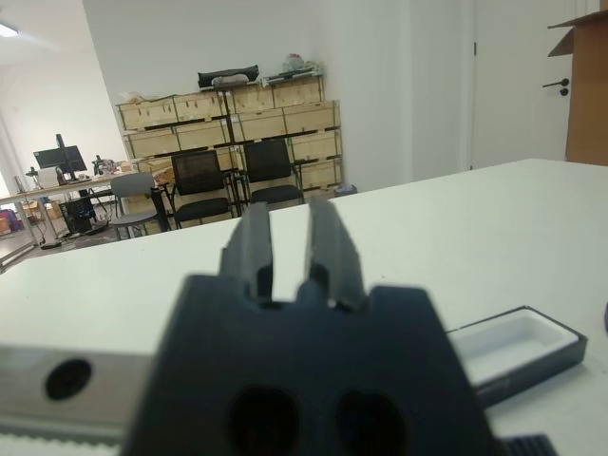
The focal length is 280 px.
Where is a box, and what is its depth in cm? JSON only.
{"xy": [518, 343], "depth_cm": 21.1}
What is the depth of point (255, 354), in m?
0.05
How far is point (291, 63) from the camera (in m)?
2.75
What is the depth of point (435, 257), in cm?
36.6
